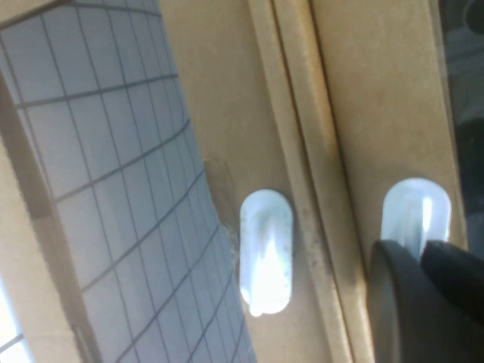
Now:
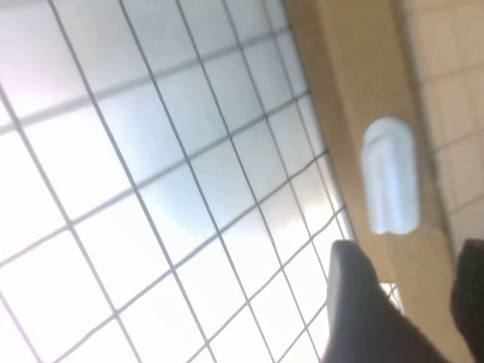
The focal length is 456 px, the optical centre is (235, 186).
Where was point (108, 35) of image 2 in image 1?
out of view
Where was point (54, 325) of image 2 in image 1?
out of view
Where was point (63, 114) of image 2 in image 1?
out of view
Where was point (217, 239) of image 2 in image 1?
out of view
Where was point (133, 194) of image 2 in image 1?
out of view
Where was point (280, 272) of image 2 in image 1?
out of view
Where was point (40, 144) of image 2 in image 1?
out of view
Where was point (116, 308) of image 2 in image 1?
out of view
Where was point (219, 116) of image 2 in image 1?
out of view
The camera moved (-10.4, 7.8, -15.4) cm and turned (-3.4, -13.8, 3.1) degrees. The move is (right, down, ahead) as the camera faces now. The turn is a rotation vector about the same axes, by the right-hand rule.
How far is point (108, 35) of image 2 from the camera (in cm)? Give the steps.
Same point in image 1: out of view, so can't triangulate
Depth ≈ 25.5 cm
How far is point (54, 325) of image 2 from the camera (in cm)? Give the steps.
Same point in image 1: out of view, so can't triangulate
Depth ≈ 21.4 cm
